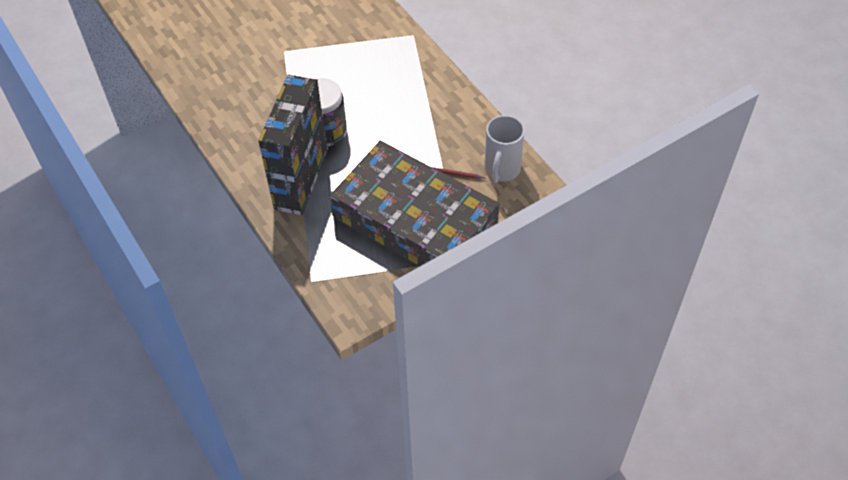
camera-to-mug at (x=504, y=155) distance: 186cm.
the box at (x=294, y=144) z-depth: 175cm.
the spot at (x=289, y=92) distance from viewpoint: 179cm.
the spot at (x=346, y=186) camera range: 183cm.
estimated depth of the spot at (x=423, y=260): 179cm.
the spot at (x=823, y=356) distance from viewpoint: 255cm.
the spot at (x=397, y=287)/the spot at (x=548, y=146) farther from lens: The spot at (x=548, y=146).
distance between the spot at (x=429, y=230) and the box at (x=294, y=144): 27cm.
